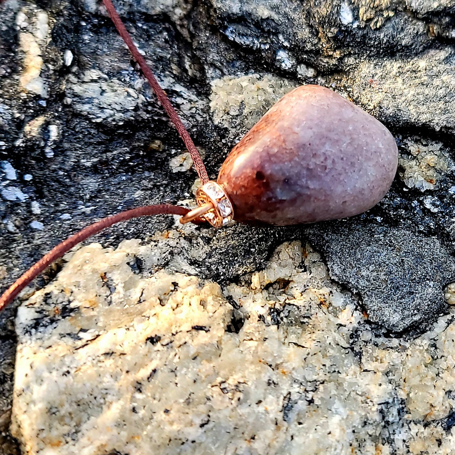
The real-world width of the stone pendant is close to 0.8 inches.
The true length of the stone pendant, not its pixel size, is 1.2 inches.
The z-distance from the camera to the gold-tone metal ring at (211, 205) is 3.9 inches.
The distance separating the gold-tone metal ring at (211, 205) and the stone pendant at (307, 163) is roughly 0.6 inches.
